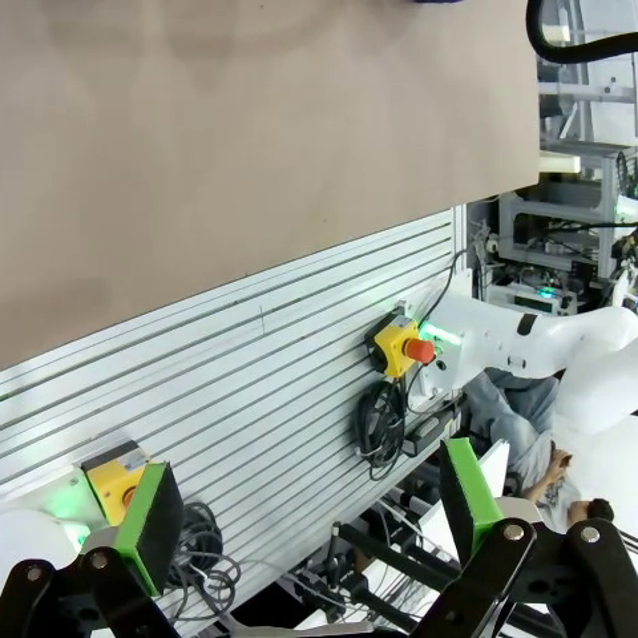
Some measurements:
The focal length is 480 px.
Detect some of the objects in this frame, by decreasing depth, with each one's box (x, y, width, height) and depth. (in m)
1. gray metal frame: [498, 141, 139, 138], 2.299 m
2. black coiled cable: [355, 381, 50, 100], 0.847 m
3. black coiled cable: [167, 502, 74, 121], 0.642 m

